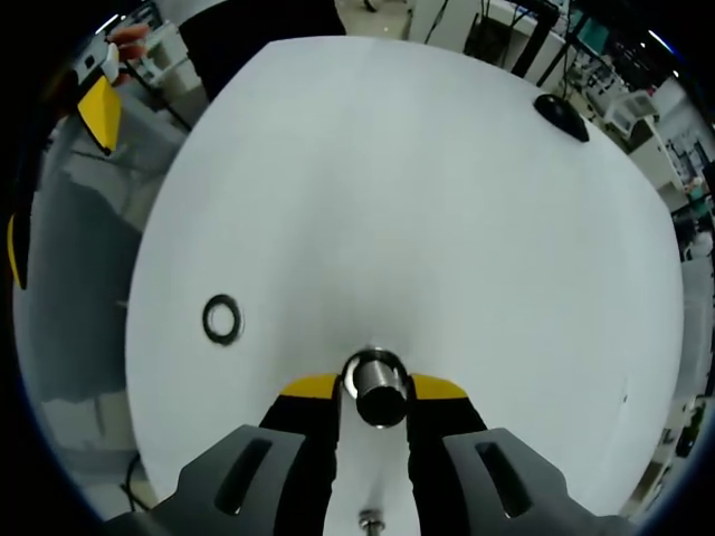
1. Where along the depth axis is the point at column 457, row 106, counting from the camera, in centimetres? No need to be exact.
19 centimetres
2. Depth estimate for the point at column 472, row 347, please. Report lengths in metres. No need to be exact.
0.14 metres
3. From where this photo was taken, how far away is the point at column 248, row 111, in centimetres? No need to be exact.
18 centimetres
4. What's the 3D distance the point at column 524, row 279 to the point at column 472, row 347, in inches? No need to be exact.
3 inches
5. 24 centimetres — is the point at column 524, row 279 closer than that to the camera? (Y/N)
Y
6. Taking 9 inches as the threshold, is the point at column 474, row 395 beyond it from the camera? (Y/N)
N
